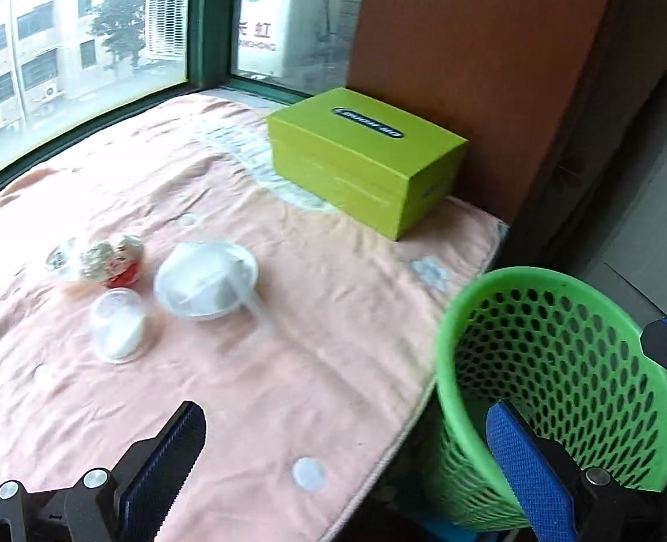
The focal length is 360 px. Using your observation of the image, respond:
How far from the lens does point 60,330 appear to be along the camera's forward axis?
26.4 cm

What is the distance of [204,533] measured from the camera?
0.172m

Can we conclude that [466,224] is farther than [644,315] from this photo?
No

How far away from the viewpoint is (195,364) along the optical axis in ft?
0.863

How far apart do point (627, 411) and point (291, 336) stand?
0.369m

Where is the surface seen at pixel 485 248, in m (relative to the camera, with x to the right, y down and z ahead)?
(0.182, -0.030, 0.400)

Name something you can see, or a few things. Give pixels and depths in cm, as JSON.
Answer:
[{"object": "white round plastic bowl", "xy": [206, 279], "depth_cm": 28.3}, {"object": "small white lidded plastic cup", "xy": [121, 326], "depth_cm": 27.0}, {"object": "dark oval label", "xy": [369, 123], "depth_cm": 39.8}]

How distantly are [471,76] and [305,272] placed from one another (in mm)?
317

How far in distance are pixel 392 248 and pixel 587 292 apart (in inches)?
9.01

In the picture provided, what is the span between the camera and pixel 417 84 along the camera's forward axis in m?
0.421

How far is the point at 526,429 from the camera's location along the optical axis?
3.27 inches

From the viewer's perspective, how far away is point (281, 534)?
0.589 ft

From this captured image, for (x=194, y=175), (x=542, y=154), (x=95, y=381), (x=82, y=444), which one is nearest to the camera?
(x=82, y=444)

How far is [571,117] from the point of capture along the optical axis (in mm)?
335

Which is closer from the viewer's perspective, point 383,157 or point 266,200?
point 383,157

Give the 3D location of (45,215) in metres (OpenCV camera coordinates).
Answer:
(-0.407, -0.091, 0.377)

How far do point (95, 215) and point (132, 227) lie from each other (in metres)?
0.073

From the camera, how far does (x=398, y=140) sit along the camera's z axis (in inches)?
14.79
